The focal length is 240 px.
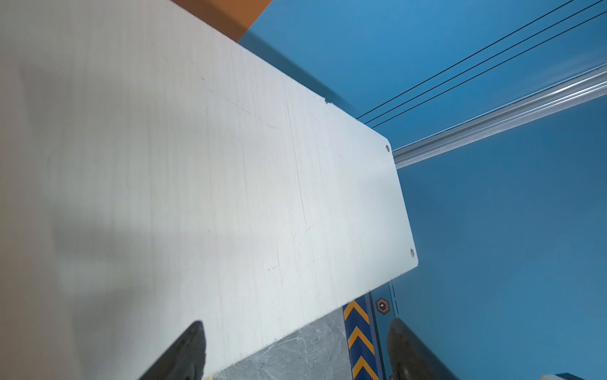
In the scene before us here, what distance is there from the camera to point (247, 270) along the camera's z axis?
14.2 cm

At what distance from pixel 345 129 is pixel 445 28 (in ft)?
0.799

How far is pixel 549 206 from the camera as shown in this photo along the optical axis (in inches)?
21.87

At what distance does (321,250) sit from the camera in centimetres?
20.2

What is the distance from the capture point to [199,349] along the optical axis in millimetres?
84

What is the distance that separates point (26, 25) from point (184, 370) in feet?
0.445

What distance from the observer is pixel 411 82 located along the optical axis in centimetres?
48.3

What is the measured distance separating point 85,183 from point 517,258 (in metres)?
0.777

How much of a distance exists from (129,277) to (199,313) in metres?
0.035

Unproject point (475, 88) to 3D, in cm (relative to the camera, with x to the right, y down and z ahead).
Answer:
(36.4, -20.0, 52.9)

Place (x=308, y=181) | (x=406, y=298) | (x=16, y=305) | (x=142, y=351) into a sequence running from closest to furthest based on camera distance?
1. (x=16, y=305)
2. (x=142, y=351)
3. (x=308, y=181)
4. (x=406, y=298)

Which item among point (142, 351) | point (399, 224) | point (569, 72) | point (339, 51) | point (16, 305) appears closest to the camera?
point (16, 305)

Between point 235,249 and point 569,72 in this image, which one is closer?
point 235,249

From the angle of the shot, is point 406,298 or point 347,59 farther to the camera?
point 406,298

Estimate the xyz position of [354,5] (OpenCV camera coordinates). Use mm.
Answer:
(67, -225, 324)

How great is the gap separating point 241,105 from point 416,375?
0.169 metres

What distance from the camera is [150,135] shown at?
12.0cm

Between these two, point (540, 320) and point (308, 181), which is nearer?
point (308, 181)

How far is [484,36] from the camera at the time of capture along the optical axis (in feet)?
1.317

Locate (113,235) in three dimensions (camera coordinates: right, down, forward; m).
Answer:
(-0.079, 0.018, 0.098)

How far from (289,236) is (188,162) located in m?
0.083

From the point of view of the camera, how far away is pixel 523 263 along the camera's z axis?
22.48 inches

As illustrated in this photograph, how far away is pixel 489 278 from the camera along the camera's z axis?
607mm
